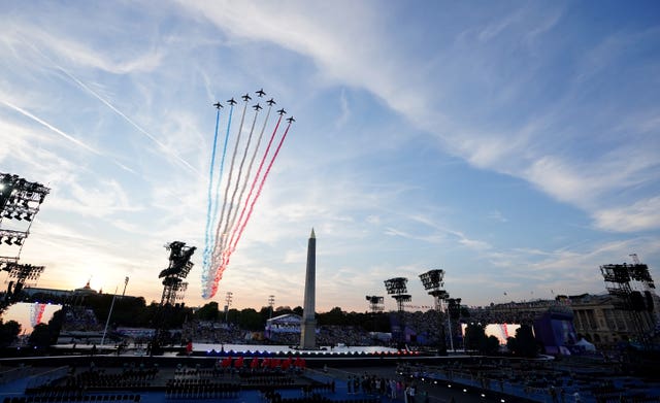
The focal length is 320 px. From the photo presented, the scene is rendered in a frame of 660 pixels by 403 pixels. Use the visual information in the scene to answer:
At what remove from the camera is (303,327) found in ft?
187

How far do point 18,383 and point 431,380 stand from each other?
36284mm

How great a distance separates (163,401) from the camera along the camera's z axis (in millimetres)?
22875

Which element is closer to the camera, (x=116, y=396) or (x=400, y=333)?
(x=116, y=396)

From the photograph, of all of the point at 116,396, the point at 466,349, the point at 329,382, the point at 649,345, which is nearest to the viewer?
the point at 116,396

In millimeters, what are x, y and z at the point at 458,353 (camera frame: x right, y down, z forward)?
(26077, 30790, 64812)

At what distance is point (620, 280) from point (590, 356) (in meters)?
30.1

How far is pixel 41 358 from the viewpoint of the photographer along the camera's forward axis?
112ft

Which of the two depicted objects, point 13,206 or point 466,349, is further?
point 466,349

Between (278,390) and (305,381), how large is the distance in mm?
5162

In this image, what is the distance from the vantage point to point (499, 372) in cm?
3947

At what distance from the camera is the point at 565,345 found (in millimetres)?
70312

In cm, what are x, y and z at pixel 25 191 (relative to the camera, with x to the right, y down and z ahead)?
(-2975, -101, 3116)

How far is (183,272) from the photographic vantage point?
53250 millimetres

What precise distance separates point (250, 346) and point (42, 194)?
4208cm

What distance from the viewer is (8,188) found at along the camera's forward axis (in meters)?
30.0

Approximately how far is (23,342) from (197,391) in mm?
35511

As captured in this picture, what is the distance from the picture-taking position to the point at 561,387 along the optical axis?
30.4m

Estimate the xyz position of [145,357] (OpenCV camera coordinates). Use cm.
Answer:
(-2232, 1888, 3869)

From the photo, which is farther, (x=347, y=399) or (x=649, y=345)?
(x=649, y=345)

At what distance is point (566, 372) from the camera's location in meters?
41.2

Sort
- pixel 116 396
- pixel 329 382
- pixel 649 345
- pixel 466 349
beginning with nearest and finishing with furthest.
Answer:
1. pixel 116 396
2. pixel 329 382
3. pixel 649 345
4. pixel 466 349

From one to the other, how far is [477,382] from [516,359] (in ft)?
129
